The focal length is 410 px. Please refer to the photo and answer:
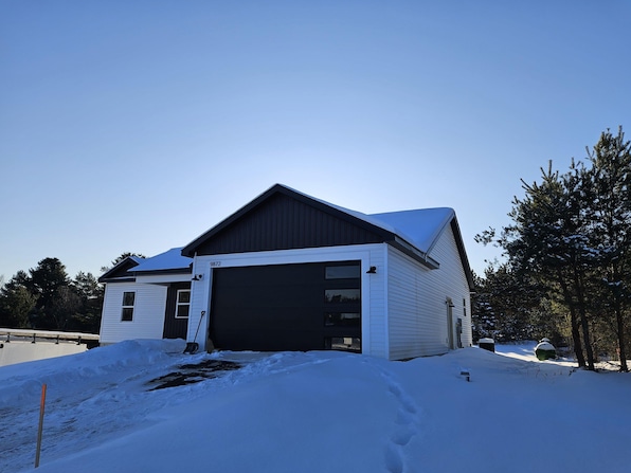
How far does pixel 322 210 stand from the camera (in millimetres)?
11355

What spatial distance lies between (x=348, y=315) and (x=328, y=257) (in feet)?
5.35

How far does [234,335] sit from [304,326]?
2347 millimetres

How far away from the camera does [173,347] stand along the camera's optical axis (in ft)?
43.1

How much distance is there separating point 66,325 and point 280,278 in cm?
4014

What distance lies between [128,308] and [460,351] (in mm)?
14003

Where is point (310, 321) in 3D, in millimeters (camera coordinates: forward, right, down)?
(11097, -126, 2270)

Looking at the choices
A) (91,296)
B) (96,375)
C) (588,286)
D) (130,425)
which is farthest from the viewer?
(91,296)

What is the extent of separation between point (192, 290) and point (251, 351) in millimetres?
2906

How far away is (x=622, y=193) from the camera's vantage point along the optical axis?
10280mm

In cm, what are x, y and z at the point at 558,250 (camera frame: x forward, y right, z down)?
(1019, 601, 34)

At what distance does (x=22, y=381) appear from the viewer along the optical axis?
7637 millimetres

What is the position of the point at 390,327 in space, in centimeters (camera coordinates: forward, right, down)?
(1026, 185, 226)

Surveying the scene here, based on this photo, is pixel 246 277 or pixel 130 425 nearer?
pixel 130 425

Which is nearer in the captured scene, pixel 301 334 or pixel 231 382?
pixel 231 382

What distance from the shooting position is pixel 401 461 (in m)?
3.66

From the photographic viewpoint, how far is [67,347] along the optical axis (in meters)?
21.7

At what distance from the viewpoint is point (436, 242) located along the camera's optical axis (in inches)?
575

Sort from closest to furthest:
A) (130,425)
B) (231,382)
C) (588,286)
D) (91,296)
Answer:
(130,425) < (231,382) < (588,286) < (91,296)

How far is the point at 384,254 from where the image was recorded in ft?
34.3

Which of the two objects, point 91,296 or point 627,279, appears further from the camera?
point 91,296

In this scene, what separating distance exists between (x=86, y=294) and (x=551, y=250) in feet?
164

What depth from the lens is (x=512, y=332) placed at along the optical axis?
3198cm
